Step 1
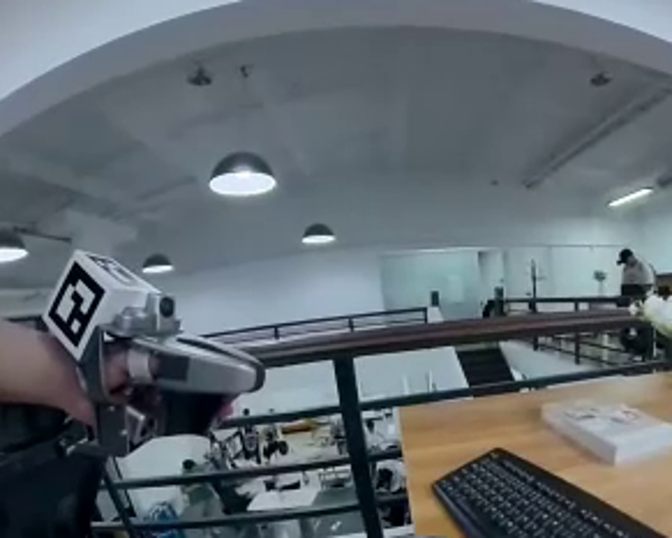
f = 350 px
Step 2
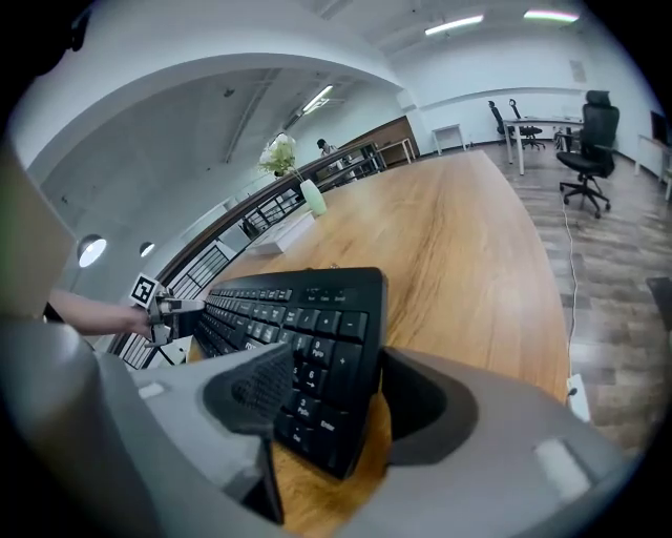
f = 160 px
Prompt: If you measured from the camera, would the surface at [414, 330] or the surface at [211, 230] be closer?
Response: The surface at [414, 330].

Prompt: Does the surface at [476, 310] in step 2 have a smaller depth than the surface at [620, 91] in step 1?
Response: Yes.

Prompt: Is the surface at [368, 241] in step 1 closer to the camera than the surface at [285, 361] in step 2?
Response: No.

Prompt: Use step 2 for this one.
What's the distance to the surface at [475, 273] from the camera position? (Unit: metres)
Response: 0.12 meters.

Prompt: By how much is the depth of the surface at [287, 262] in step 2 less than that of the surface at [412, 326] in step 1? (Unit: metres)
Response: 0.71 meters.

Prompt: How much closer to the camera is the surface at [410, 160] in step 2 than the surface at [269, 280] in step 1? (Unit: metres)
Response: 2.15 meters.

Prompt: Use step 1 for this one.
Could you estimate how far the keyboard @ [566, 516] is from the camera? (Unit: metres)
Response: 0.26 meters.

